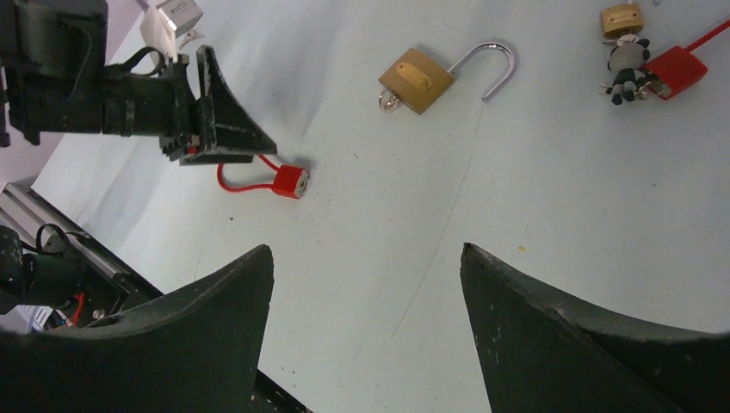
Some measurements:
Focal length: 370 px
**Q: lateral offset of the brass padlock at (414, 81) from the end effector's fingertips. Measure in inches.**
1.9 to the right

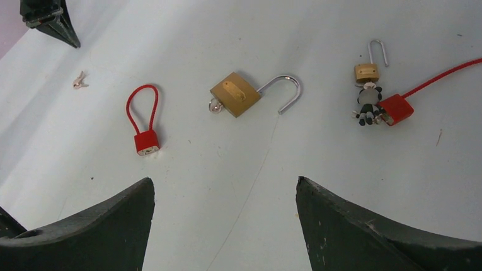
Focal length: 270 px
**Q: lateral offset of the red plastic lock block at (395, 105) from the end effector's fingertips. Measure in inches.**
8.7 to the right

